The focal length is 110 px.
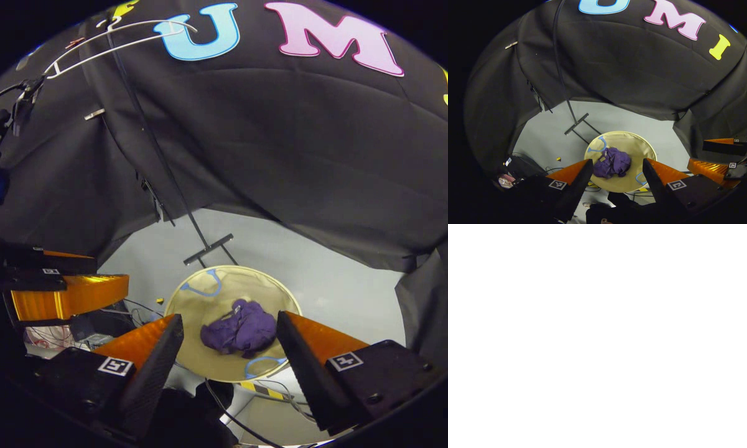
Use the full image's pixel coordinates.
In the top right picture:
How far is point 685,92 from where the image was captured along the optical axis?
1.804ft

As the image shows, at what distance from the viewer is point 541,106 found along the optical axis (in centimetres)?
117.2

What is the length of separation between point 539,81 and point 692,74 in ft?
4.076

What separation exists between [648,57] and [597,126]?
77.6 centimetres

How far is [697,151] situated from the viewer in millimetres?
554

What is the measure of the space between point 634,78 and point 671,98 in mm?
360

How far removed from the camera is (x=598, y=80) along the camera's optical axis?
761mm

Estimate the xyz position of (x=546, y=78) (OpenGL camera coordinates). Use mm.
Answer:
(-502, 351, -864)

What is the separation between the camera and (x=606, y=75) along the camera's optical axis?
2.282ft

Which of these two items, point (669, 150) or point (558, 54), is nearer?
point (558, 54)

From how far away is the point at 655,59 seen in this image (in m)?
0.468

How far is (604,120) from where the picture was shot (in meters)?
1.007

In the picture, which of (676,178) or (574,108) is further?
(574,108)

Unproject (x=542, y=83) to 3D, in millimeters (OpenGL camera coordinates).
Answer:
(-549, 306, -896)

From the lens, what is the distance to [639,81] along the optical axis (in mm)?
640

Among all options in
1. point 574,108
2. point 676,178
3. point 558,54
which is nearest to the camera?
point 676,178

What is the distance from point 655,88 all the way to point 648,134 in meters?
0.517

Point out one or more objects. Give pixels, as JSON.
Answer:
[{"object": "round beige laundry hamper", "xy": [638, 147]}, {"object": "thin black stand pole", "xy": [561, 78]}, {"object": "black box", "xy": [520, 167]}, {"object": "purple knitted garment", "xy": [612, 162]}]
